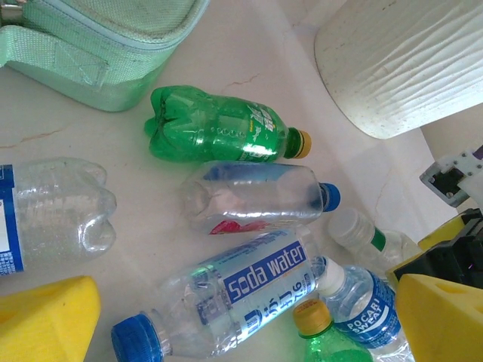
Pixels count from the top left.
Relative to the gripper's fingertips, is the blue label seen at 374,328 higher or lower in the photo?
lower

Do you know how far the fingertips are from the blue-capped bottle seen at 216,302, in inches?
3.9 inches

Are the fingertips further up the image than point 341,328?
yes

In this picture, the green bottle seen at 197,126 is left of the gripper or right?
left

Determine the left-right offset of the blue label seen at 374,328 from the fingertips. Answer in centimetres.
right: 11.0 centimetres

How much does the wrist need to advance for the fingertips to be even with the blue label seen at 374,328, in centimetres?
10.1 centimetres

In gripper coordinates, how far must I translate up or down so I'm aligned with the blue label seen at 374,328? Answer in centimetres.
down: 14.8 centimetres

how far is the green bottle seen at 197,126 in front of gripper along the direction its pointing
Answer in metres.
0.146 metres

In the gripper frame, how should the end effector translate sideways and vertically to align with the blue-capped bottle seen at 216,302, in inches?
left: 0.7 inches, then down: 2.9 inches

